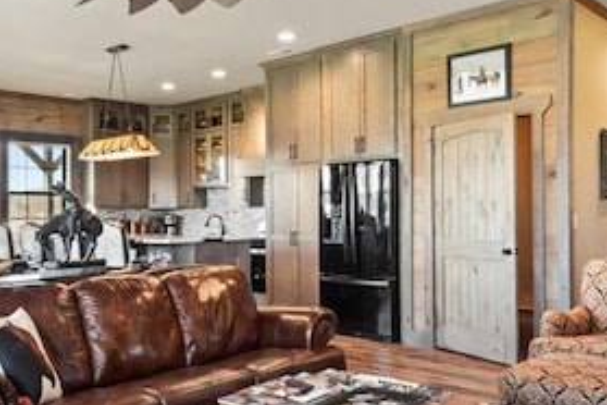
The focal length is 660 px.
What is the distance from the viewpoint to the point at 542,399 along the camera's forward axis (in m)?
3.04

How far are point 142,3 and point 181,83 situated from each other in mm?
4890

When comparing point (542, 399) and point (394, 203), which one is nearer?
point (542, 399)

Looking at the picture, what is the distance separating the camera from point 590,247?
5.32 metres

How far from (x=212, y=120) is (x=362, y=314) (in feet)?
13.4

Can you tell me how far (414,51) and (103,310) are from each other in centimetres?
385

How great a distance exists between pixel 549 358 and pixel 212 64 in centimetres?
512

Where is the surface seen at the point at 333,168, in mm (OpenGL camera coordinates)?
(286, 322, -6483)

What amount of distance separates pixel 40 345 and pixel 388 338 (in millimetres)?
3848

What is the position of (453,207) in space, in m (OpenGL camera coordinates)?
(1.25, -0.05, -5.61)

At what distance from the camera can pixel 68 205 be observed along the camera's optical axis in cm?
448

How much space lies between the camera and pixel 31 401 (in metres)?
2.49

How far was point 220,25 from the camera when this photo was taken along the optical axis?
5.83 metres

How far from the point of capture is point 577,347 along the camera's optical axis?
11.7 feet

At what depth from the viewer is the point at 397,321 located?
604cm

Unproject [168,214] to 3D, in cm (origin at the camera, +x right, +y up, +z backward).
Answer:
(-210, -20, -1006)

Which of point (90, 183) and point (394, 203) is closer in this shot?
point (394, 203)

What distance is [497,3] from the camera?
5.31 m

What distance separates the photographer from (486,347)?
17.4 feet

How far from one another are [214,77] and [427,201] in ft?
11.2

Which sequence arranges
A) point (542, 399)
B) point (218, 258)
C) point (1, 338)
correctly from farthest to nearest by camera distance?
1. point (218, 258)
2. point (542, 399)
3. point (1, 338)

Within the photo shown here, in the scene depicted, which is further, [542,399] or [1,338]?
[542,399]

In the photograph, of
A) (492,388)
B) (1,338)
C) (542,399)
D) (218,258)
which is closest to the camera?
(1,338)
